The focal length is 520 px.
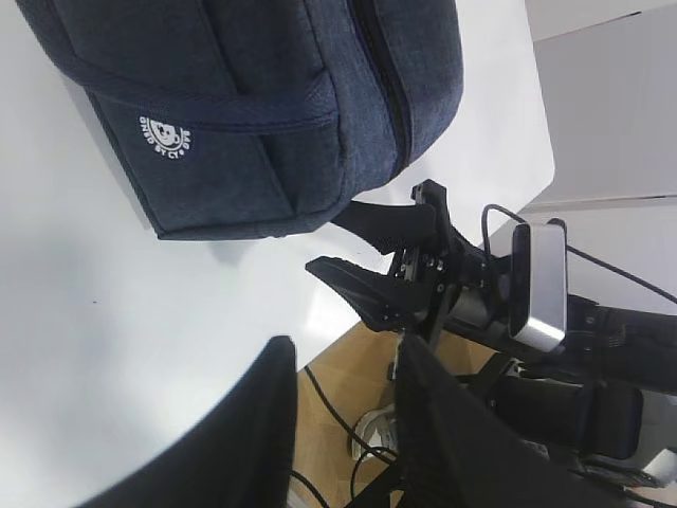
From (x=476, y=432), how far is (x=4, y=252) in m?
0.294

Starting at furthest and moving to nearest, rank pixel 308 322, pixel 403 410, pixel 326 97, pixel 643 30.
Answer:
1. pixel 643 30
2. pixel 308 322
3. pixel 326 97
4. pixel 403 410

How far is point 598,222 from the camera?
1.441 m

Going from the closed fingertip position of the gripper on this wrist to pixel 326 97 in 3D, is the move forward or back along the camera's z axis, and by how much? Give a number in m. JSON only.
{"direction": "forward", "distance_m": 0.083}

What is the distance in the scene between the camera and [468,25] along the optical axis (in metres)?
0.684

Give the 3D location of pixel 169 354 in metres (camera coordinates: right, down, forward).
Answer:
(-0.116, 0.081, 0.361)

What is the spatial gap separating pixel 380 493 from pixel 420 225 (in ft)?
1.266

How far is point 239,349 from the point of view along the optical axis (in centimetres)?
40.5

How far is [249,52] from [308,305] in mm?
286

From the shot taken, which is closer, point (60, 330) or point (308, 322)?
point (60, 330)

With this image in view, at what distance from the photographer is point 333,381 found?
142.0 centimetres

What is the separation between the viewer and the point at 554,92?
1250 millimetres

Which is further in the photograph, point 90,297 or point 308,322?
point 308,322

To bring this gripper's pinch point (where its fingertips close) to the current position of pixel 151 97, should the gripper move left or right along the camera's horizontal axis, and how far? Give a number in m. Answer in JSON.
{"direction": "left", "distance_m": 0.082}

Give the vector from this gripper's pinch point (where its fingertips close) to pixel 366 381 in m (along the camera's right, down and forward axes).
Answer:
(0.080, 0.387, 1.408)

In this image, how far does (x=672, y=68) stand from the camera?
109.6 cm

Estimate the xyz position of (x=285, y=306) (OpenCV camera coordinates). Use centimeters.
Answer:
(-4.5, 5.8, 44.0)

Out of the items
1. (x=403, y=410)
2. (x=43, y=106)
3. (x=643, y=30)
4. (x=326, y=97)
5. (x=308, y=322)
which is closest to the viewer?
(x=403, y=410)

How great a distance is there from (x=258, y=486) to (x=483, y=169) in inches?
26.93

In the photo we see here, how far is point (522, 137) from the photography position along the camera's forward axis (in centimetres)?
80.4

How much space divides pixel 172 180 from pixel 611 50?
3.742ft

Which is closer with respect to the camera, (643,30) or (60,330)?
(60,330)

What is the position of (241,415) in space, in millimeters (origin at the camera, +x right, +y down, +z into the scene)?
(-15, 28, 83)

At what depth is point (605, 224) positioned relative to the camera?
4.689 feet

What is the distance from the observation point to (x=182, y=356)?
0.368 meters

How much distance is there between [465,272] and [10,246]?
0.259 meters

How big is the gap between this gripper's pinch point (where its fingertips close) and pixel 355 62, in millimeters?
147
